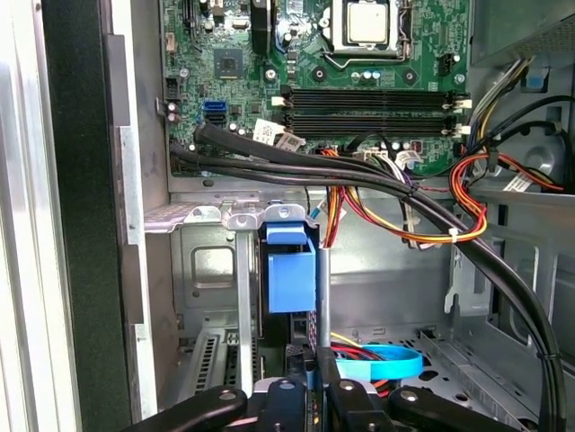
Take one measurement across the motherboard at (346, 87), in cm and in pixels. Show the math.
Real size ≈ 24.4 cm
Edges: (164, 87), (464, 87)
Size in the image = 464 − 164 = 300 px
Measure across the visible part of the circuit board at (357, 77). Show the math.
Real size ≈ 24.3 cm
Edges: (164, 77), (464, 77)
Size in the image = 464 − 164 = 300 px
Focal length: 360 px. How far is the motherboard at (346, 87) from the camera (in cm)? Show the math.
Distance from the camera = focal length × real size ÷ size in the image = 360 × 24.4 ÷ 300 = 29.3 cm
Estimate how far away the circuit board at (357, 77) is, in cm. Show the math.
Distance from the camera = focal length × real size ÷ size in the image = 360 × 24.3 ÷ 300 = 29.2 cm
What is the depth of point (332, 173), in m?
0.225
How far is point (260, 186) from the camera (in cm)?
29.8
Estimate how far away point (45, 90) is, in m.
0.122
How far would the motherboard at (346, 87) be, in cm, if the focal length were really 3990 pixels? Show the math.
Distance from the camera = focal length × real size ÷ size in the image = 3990 × 24.4 ÷ 300 = 324.5 cm
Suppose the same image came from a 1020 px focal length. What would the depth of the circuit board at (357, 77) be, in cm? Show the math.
Distance from the camera = focal length × real size ÷ size in the image = 1020 × 24.3 ÷ 300 = 82.6 cm
